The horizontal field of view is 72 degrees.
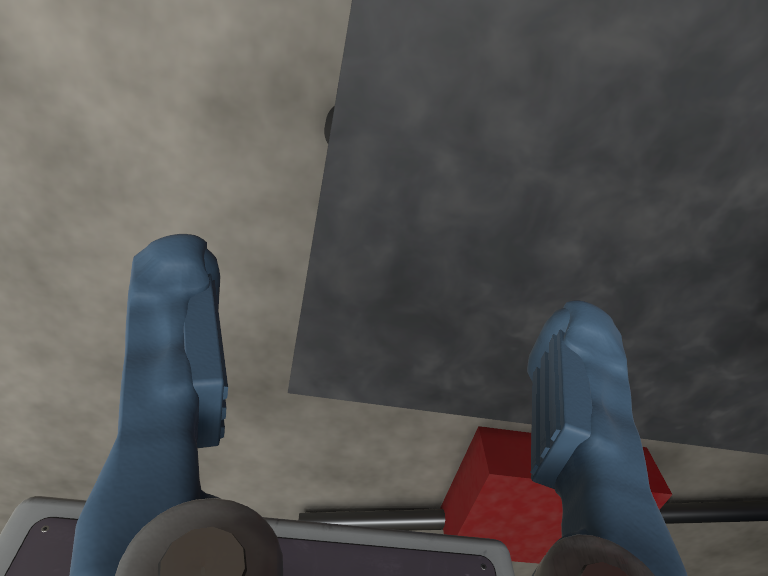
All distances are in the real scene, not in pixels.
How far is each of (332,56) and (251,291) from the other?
2.028ft

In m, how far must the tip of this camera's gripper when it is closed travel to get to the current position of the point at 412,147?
0.296

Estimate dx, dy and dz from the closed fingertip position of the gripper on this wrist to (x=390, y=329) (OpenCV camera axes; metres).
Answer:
(0.006, 0.034, 0.372)

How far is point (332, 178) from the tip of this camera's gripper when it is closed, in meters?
0.302

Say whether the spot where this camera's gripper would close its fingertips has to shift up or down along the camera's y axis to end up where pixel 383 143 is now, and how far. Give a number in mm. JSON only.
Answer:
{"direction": "up", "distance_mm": 111}

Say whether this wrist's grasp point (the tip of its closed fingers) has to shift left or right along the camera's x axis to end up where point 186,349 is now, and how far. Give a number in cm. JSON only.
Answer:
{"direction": "left", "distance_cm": 3.2}

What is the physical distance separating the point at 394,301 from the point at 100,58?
93.7cm

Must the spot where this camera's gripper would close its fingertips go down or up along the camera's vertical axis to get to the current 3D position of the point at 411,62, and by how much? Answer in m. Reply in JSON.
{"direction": "up", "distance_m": 0.158}

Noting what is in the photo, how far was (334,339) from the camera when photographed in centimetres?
50.0

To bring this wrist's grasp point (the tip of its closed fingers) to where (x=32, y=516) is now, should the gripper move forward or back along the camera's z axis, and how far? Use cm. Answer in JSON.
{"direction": "forward", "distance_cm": 16.9}

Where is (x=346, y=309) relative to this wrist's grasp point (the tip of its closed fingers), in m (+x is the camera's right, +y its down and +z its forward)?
(-0.034, 0.015, 0.357)

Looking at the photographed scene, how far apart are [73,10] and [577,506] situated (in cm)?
124.2

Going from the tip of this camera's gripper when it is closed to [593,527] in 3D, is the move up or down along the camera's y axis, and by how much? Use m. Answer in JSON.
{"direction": "down", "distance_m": 0.031}

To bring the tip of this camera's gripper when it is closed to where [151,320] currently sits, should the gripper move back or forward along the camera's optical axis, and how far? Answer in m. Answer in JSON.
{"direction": "back", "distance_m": 0.031}

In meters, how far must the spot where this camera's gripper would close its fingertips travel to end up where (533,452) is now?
0.045

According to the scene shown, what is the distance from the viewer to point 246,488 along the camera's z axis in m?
1.854

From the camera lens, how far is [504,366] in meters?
0.527

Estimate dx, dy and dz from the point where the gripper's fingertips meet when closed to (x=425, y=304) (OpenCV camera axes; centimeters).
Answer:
(3.7, 1.1, 35.7)

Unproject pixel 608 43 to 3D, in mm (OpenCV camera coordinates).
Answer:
(152, -165, 361)

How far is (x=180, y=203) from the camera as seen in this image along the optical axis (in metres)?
1.237
